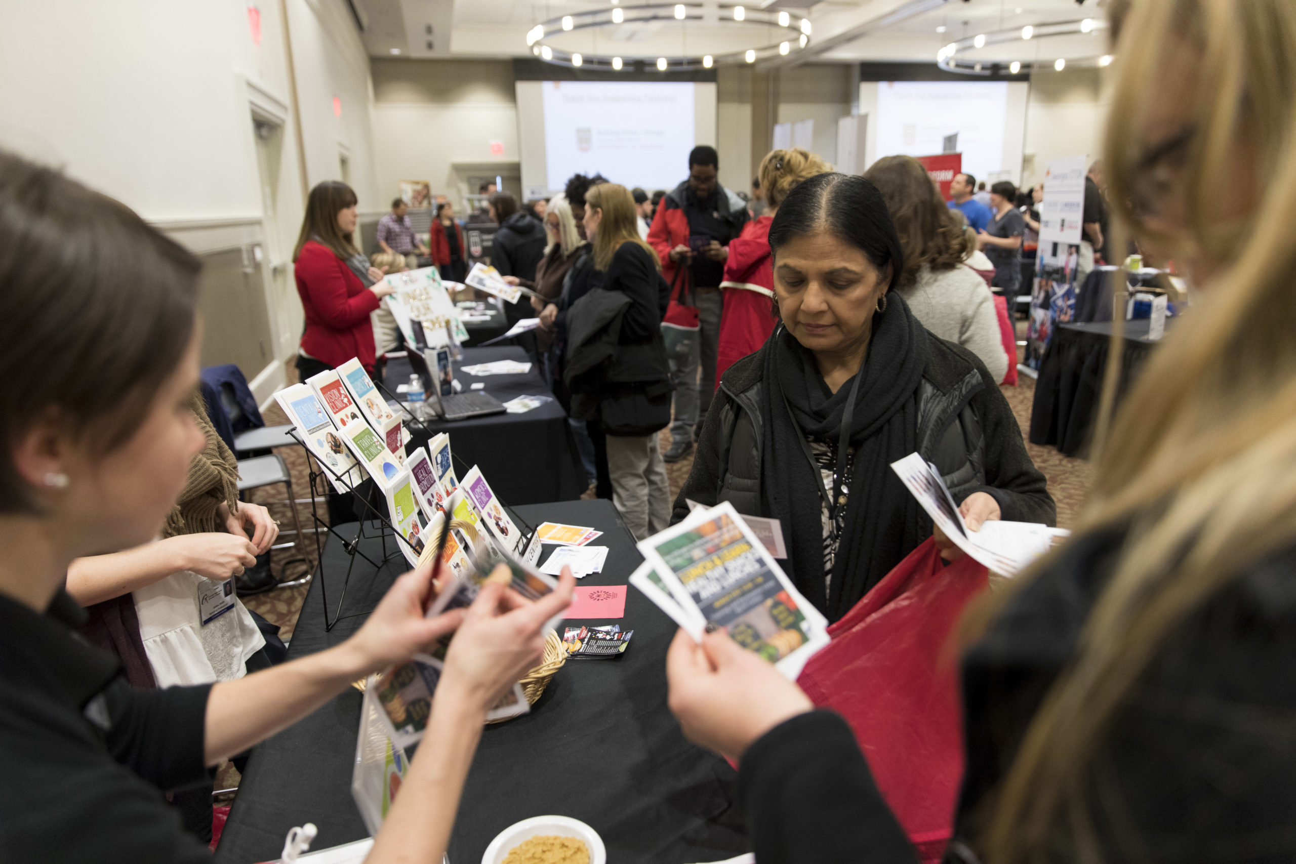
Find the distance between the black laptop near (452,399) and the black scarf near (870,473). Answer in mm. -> 1460 mm
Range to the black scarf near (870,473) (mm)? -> 1186 mm
